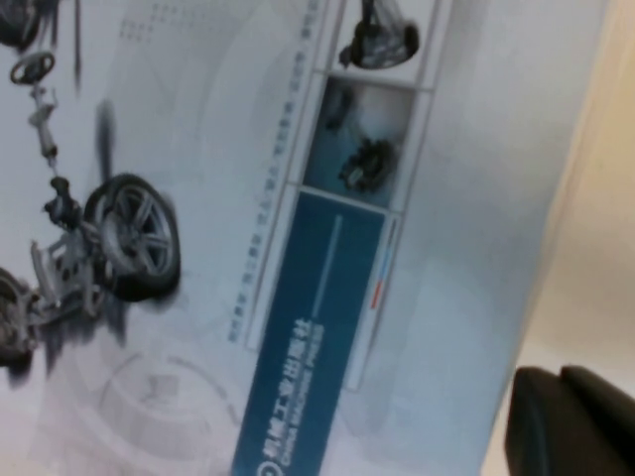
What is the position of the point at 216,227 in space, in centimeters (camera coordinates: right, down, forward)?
(-2.9, -0.7, 17.6)

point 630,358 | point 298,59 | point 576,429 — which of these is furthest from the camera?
point 298,59

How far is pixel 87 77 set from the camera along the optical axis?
18.9 cm

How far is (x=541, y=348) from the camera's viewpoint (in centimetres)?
14.0

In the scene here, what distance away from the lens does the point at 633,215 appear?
13.2 cm

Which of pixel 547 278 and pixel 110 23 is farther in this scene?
pixel 110 23

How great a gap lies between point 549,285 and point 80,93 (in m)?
0.149

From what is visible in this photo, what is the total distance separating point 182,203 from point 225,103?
0.105 ft

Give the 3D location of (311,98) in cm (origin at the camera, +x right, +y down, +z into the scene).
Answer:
(-0.1, -4.2, 16.6)

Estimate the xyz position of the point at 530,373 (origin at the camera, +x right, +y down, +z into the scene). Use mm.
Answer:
(39, 22, 111)

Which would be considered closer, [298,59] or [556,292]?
[556,292]

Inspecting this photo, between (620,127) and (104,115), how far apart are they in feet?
0.475

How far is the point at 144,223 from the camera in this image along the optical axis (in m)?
0.185

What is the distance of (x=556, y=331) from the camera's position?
13.8cm

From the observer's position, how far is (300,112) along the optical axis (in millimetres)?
167

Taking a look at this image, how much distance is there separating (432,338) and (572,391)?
57 mm

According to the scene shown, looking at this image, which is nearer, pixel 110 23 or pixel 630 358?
pixel 630 358

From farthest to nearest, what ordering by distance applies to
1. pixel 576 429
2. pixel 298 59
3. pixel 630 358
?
pixel 298 59 → pixel 630 358 → pixel 576 429

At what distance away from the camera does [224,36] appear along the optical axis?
6.84 inches

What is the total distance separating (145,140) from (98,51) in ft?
0.104

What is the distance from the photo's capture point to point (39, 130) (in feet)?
0.649

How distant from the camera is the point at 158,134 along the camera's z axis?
0.182m

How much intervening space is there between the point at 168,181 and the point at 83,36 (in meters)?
0.053
